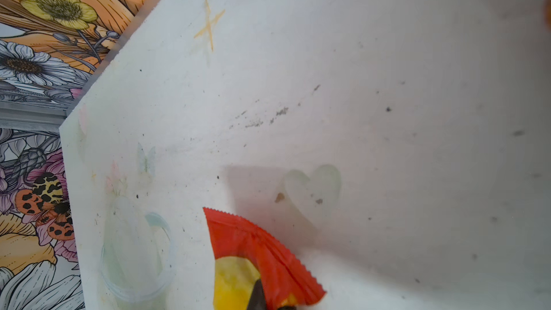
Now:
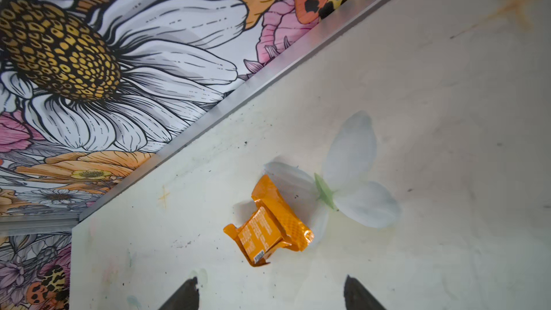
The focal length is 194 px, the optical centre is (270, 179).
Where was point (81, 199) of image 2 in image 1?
[61, 79]
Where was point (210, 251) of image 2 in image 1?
[358, 121]
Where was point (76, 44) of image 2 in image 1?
out of view
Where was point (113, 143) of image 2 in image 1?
out of view
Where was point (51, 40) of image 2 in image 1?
out of view
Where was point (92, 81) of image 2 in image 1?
out of view
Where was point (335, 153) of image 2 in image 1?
out of view
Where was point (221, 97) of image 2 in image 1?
out of view
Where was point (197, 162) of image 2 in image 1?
out of view
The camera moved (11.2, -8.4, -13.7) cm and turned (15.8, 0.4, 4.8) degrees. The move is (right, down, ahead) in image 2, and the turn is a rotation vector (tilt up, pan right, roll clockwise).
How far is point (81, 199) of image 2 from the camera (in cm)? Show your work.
Same point in image 1: (61, 79)
Lens distortion: small, but non-square pixels can throw off triangulation
Estimated depth: about 50.8 cm
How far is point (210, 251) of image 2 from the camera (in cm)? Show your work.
Same point in image 1: (358, 121)
Lens distortion: small
Without the rotation = (358, 121) rotated by (-15.8, -0.4, -4.8) degrees = (350, 170)
Disparity in x = 350 - 210 = 140 px
Pixels from centre = 350 - 270 = 80 px
Depth = (focal length * move right - pixels from centre * move ahead) / disparity = (194 * 11.2 - 80 * (-13.7)) / 140 = (2172.8 - (-1096)) / 140 = 3268.8 / 140 = 23.3 cm
